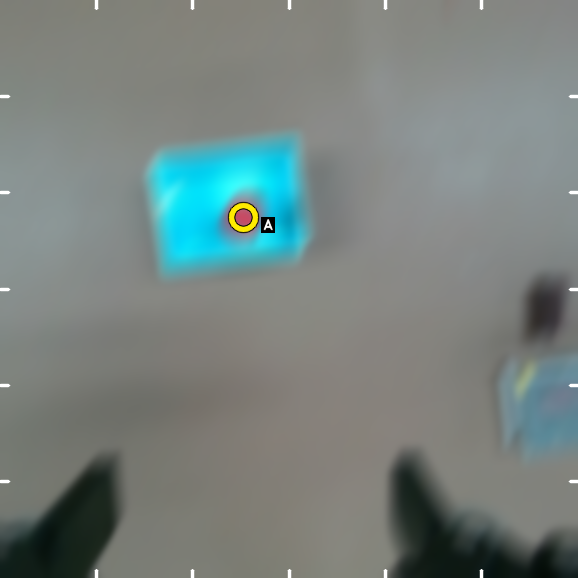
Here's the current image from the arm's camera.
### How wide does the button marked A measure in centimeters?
3.8 cm

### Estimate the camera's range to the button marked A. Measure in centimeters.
45.2 cm

